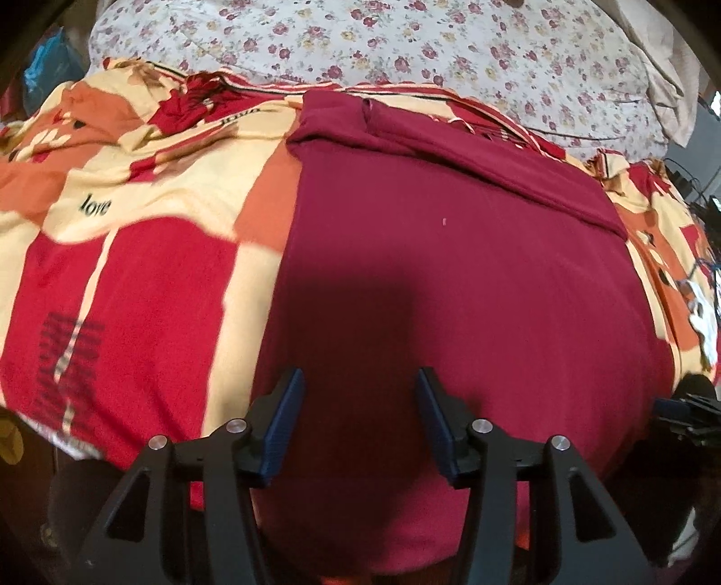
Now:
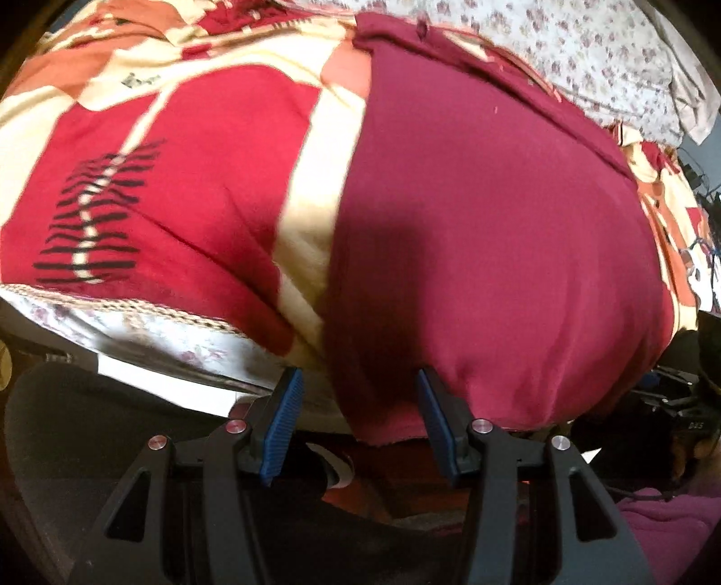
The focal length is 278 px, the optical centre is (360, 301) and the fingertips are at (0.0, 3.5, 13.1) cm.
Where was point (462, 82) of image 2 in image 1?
[410, 178]
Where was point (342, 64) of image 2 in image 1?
[266, 192]
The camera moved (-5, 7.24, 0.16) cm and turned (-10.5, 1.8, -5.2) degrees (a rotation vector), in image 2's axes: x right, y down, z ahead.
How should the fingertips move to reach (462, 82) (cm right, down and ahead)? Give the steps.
Same point in image 1: (410, 178)
Lens distortion: too large to triangulate
Depth by eye ≈ 17.9 cm
Right of the camera ≈ 9.2 cm
Down from the camera ≈ -19.9 cm
Offset = (right, down, depth) − fingertips = (9.2, -19.9, 17.9) − (0.0, 3.5, 13.1) = (9.2, -23.4, 4.8) cm
Is that point where the fingertips would close? no
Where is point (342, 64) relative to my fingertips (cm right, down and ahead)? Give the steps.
Same point in image 1: (266, 192)
Lens distortion: large, but it mostly cancels out here
Corrected for the turn = (266, 192) rotated by (10.5, -1.8, 5.2) degrees = (260, 116)
Disparity in x = 260 − 342 = -82 px
Pixels from centre = 260 − 360 = -100 px
Depth = (focal length × move right − pixels from centre × move ahead) / disparity = (278 × (-5) − (-100) × 0.16) / (-82) = (-1390 − (-16)) / (-82) = -1374 / (-82) = 16.8 cm
Right of the camera ≈ -1.6 cm
Down from the camera ≈ -19.8 cm
Offset = (right, down, depth) − fingertips = (-1.6, -19.8, 16.8) − (0.0, 3.5, 13.1) = (-1.6, -23.3, 3.7) cm
Is that point where the fingertips would close? no
